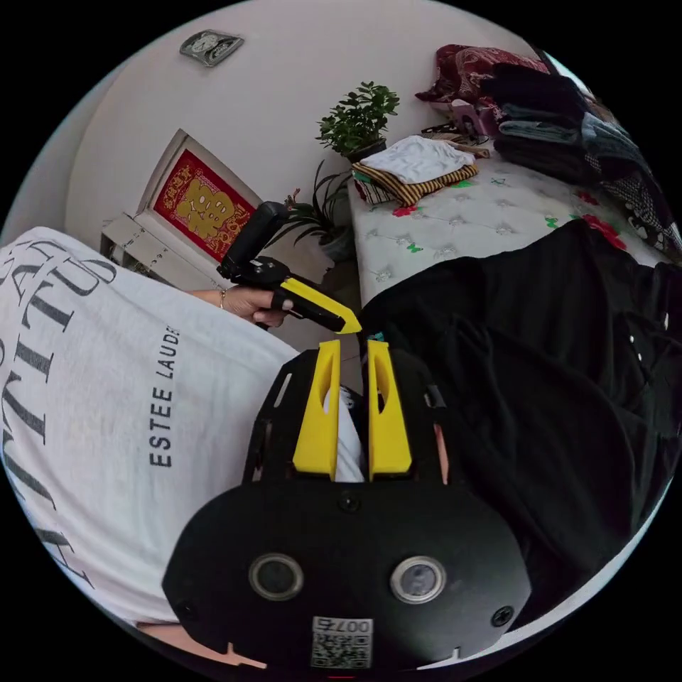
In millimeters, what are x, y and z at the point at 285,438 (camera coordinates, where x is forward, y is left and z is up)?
(66, 21, -33)

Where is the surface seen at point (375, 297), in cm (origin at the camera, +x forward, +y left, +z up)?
(37.0, -6.3, 9.8)

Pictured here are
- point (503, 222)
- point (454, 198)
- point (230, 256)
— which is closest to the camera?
point (230, 256)

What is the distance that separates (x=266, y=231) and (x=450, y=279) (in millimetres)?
278

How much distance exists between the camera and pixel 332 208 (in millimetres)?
1133

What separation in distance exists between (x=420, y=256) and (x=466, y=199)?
0.254 meters

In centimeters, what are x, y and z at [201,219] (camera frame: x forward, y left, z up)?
(120.4, 118.1, 107.4)

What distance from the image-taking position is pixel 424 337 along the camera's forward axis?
0.268 meters

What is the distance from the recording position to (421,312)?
0.287 m

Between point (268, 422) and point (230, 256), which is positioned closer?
point (268, 422)

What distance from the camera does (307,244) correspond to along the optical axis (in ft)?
4.582

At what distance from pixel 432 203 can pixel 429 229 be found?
0.453 ft

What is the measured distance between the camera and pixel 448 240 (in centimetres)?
34.8

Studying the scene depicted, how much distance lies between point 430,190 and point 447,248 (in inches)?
11.60

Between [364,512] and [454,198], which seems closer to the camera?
[364,512]

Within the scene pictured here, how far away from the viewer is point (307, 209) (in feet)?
3.606

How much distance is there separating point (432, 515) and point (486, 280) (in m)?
0.314

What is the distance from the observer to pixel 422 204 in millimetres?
455

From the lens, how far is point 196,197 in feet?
3.406

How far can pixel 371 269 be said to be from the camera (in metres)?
0.435

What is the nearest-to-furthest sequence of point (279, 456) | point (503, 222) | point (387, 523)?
point (387, 523) < point (279, 456) < point (503, 222)

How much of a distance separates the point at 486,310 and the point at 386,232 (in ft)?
1.171

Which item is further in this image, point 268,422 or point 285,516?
point 268,422
